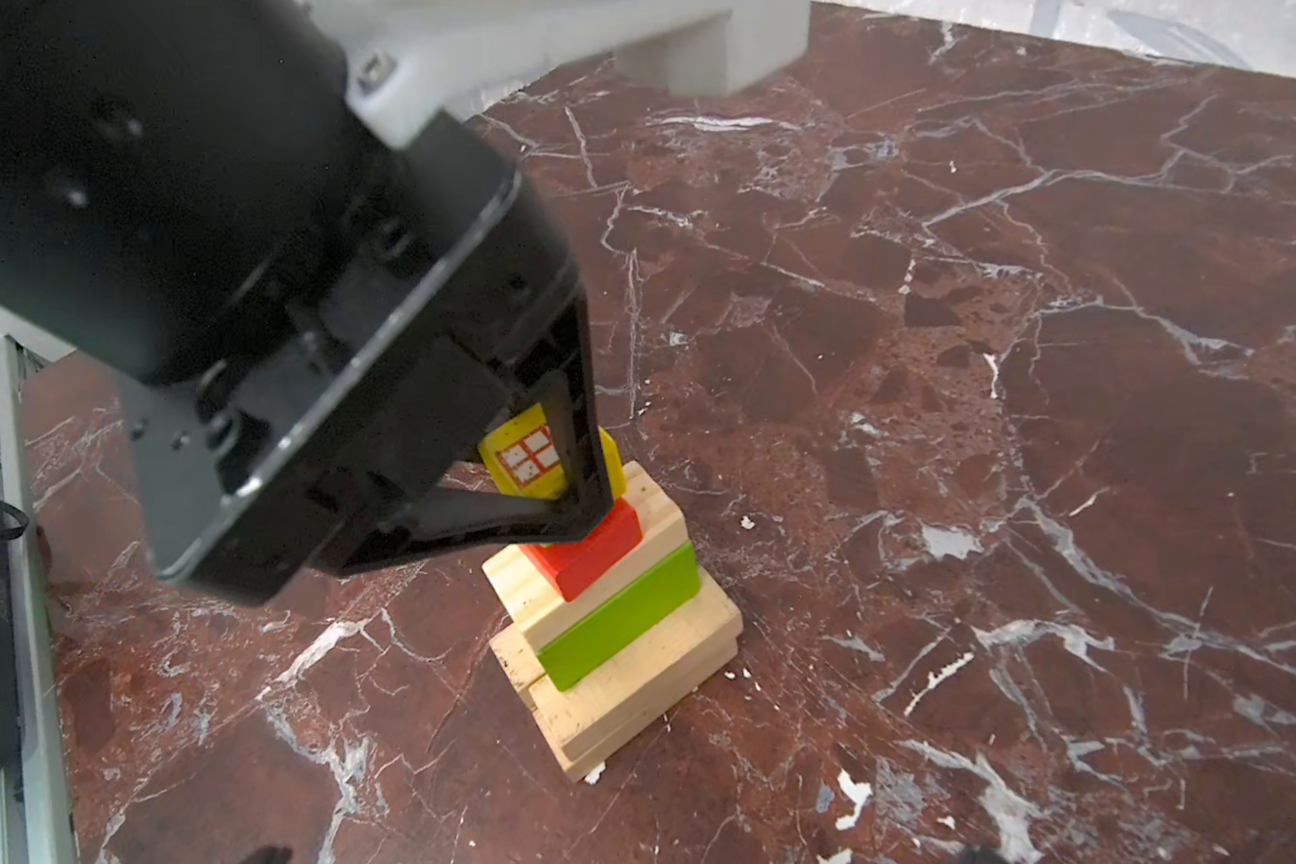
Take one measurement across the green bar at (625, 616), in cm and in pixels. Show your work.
True size: about 6.0 cm
Edges: (548, 674), (696, 564)
Apparent size = sqrt((696 - 548)^2 + (674 - 564)^2) = 184 px
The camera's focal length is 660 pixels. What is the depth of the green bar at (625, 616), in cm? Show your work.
Distance = focal length * true size / apparent size = 660 * 6.0 / 184 = 21.5 cm
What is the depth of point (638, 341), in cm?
37.0
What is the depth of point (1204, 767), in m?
0.198
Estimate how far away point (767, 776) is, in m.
0.224
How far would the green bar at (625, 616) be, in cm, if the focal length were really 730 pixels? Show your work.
Distance = focal length * true size / apparent size = 730 * 6.0 / 184 = 23.8 cm
